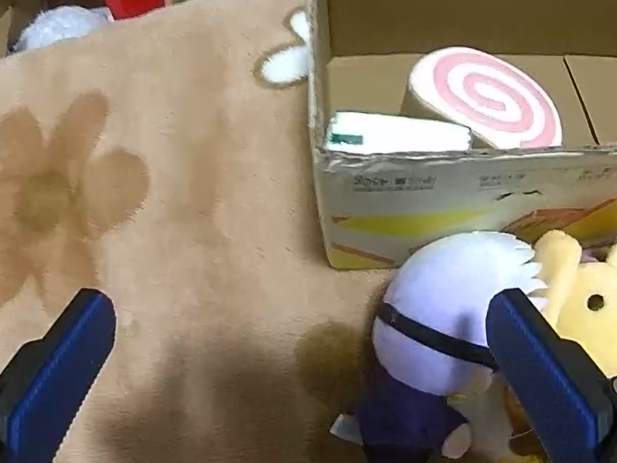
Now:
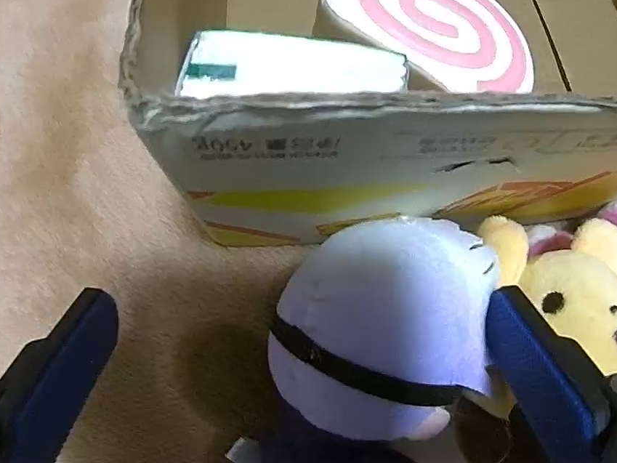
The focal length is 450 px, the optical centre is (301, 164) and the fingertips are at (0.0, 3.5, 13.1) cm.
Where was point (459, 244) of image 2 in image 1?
[510, 253]
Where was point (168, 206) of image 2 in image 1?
[292, 236]
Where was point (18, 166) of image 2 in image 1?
[168, 205]
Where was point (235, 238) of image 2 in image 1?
[346, 258]
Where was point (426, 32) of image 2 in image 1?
[483, 108]
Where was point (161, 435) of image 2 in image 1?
[280, 413]
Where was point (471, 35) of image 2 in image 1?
[514, 108]
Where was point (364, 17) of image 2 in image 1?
[439, 98]
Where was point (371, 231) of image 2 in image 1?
[452, 240]
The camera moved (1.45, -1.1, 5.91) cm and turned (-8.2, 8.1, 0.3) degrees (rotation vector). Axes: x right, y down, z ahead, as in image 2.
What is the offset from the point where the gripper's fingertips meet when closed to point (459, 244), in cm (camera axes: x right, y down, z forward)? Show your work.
Match in image 1: (510, 253)
Lens distortion: too large to triangulate
Estimated depth ≈ 11.7 cm
Right of the camera ≈ 4.3 cm
Down from the camera ≈ 2.2 cm
From the fingertips = (right, down, depth) - fingertips = (4.3, 2.2, 11.7) - (0.0, 3.5, 13.1) = (4.3, -1.3, -1.4) cm
Between the fingers? maybe
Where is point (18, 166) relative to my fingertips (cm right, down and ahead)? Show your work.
Match in image 1: (168, 205)
Lens distortion: too large to triangulate
Estimated depth ≈ 16.3 cm
Right of the camera ≈ -12.0 cm
Down from the camera ≈ 0.1 cm
From the fingertips = (right, down, depth) - fingertips = (-12.0, 0.1, 16.3) - (0.0, 3.5, 13.1) = (-12.0, -3.4, 3.2) cm
Between the fingers? no
